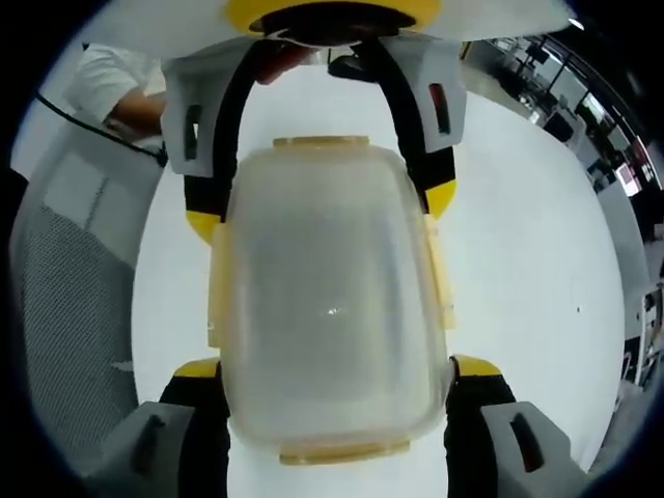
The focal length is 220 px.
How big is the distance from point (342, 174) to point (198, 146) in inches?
4.43

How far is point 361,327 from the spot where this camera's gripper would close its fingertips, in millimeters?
12

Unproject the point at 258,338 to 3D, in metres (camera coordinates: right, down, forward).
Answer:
(-0.048, 0.052, 0.124)

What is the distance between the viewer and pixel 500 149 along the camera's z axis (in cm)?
25.8

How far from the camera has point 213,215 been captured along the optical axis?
10.2 cm

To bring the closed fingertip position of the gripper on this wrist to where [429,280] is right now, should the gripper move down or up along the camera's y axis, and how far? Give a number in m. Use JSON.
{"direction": "up", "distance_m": 0.038}

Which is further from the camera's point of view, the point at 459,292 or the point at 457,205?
the point at 457,205

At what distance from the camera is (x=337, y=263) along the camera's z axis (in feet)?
0.477

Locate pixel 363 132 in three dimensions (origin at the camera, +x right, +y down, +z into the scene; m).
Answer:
(0.033, -0.145, 0.229)

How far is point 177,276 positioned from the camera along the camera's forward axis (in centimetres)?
16.0

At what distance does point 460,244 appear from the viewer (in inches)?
7.46

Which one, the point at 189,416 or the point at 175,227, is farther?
the point at 175,227

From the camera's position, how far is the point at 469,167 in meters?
0.229

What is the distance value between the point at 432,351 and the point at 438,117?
0.435 feet

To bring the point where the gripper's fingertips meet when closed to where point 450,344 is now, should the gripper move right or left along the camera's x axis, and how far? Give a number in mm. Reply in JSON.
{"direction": "right", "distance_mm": 87}

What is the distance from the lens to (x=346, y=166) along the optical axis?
162mm

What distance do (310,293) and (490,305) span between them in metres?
0.171

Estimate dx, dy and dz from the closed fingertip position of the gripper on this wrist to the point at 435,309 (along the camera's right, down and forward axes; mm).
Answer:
(54, -19, 4)

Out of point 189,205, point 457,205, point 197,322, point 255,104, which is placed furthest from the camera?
point 255,104

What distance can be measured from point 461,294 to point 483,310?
3.3 centimetres

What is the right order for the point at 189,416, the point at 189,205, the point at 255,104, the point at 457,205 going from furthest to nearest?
1. the point at 255,104
2. the point at 457,205
3. the point at 189,205
4. the point at 189,416

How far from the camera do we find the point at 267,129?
22.3 centimetres

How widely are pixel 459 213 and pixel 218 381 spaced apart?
0.241 meters

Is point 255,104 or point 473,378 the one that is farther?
point 255,104

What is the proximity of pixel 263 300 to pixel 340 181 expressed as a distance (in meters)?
0.103

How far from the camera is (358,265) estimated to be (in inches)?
5.72

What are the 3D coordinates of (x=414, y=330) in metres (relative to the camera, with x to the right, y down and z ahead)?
(0.051, 0.049, 0.130)
